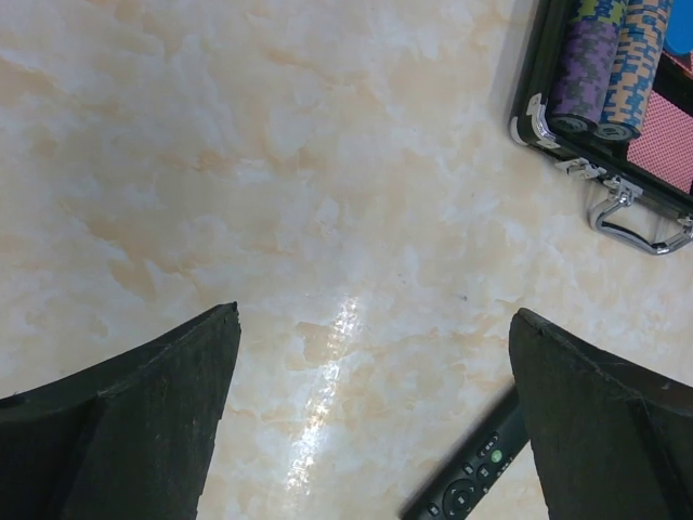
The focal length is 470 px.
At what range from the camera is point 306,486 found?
0.960 ft

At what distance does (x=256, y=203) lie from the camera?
0.883 feet

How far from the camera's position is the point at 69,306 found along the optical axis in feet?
0.780

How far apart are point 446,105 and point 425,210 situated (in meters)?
0.073

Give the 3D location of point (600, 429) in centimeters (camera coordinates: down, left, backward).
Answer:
(3.2, -4.8, -8.5)

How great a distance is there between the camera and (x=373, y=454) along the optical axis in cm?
30.9

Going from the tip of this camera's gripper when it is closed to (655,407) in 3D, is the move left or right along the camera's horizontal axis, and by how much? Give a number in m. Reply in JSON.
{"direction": "right", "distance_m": 0.044}

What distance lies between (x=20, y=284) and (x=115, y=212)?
5.4 centimetres

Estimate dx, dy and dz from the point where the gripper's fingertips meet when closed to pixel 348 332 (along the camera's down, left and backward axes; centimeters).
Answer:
(2.6, 0.6, -14.7)

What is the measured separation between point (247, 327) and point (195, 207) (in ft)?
0.240

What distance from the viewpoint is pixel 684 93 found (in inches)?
14.79

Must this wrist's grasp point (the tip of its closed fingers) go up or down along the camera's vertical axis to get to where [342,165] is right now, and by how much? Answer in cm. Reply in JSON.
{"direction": "up", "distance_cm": 7.7}

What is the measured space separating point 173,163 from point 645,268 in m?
0.393

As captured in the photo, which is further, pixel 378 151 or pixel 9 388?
pixel 378 151

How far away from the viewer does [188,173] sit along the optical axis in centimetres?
25.5

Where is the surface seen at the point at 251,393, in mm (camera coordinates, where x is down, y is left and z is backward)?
(78, 55, -275)

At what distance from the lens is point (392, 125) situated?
298 millimetres

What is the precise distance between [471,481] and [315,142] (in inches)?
9.99

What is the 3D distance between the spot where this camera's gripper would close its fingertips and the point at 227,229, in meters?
0.141

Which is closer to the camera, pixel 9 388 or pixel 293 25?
pixel 9 388

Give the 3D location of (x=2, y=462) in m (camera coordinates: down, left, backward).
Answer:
(0.024, 0.041, -0.057)

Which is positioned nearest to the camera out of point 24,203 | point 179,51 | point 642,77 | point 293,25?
point 24,203

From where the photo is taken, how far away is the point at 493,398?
0.345 metres

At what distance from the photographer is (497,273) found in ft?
1.111

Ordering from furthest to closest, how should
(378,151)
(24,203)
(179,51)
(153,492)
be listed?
(378,151)
(179,51)
(24,203)
(153,492)

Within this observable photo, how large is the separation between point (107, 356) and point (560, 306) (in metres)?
0.317

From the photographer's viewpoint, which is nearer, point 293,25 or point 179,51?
point 179,51
